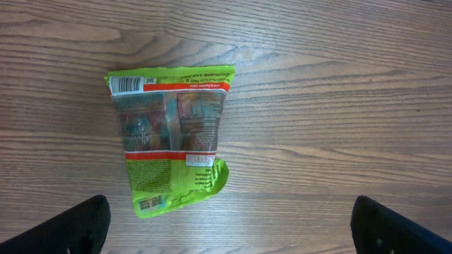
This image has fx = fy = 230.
how far sideways is the green packet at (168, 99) from the tool tip
[centimeters] No need to be exact. Answer: left 6
How far is the green packet in front of your fingers, counting only the direction they point? [centimeters] No need to be exact. Digits only. Answer: 16
